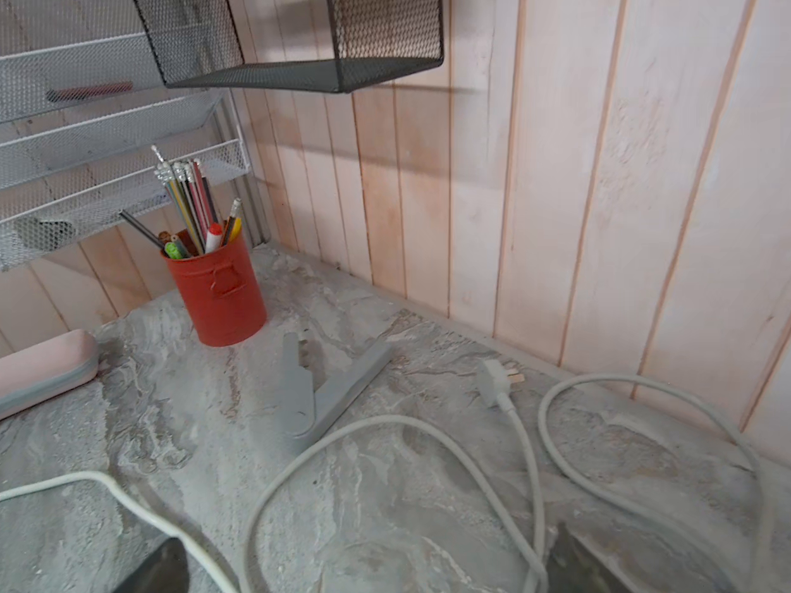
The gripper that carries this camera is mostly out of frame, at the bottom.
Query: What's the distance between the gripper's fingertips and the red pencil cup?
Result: 17.0 inches
